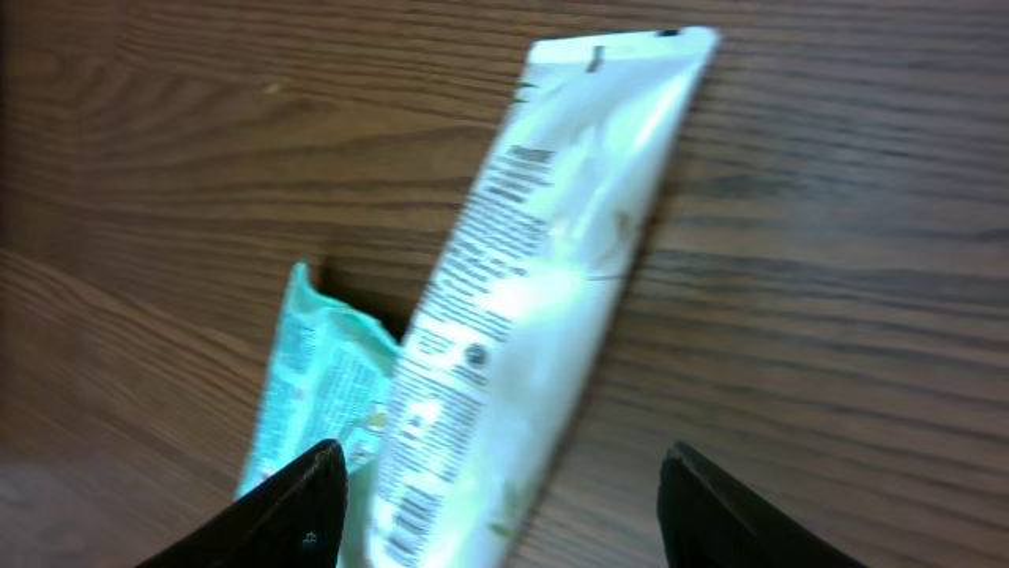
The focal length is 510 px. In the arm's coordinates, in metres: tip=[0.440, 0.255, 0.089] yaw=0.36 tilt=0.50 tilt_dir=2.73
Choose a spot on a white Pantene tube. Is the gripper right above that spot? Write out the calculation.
White Pantene tube: at (513, 313)
Going straight down, the gripper lands at: (576, 382)
Error right in the picture ~ -0.017 m
Error up in the picture ~ 0.021 m
Picture right, in the arm's axes = (cos(yaw), sin(yaw)) = (cos(0.36), sin(0.36)) = (0.936, 0.352)
Picture up, in the arm's axes = (-sin(yaw), cos(yaw)) = (-0.352, 0.936)
Move = error right * picture right + error up * picture up = -0.017 * (0.936, 0.352) + 0.021 * (-0.352, 0.936) = (-0.023, 0.014) m
New position = tip + move = (0.440, 0.255) + (-0.023, 0.014) = (0.417, 0.269) m
Distance to move = sqrt((-0.023)**2 + 0.014**2) = 0.027 m
Lined up (within 0.02 m)? 0.027 >= 0.02, so no
